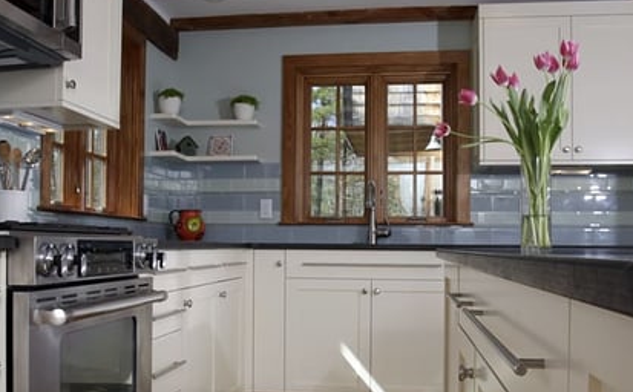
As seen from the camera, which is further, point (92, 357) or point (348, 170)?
point (348, 170)

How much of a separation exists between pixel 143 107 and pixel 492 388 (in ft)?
11.3

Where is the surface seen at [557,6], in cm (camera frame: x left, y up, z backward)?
(-133, 103, -422)

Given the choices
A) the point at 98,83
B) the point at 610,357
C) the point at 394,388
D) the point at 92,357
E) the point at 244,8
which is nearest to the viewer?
the point at 610,357

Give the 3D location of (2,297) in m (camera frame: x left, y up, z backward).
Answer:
(0.71, -0.23, -1.63)

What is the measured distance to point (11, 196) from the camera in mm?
2522

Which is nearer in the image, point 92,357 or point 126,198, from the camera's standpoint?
point 92,357

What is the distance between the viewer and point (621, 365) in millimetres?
512

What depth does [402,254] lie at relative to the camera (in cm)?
391

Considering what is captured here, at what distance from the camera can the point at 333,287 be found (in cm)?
398

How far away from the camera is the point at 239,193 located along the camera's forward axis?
15.6ft

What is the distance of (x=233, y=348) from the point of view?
3.80m

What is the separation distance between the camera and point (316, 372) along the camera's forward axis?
12.9 ft

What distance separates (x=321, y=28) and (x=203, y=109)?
92cm

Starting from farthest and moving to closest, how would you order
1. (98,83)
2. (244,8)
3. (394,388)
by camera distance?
1. (244,8)
2. (394,388)
3. (98,83)

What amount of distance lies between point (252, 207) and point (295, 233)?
0.33 metres

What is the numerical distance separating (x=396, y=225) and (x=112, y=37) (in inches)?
86.2

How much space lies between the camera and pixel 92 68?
2879mm

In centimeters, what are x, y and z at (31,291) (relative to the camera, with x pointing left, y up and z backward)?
(66, -23, -167)

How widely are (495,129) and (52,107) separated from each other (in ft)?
8.27

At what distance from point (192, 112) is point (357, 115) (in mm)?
1088

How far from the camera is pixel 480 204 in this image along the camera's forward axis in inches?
179

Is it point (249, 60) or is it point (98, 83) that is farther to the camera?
point (249, 60)
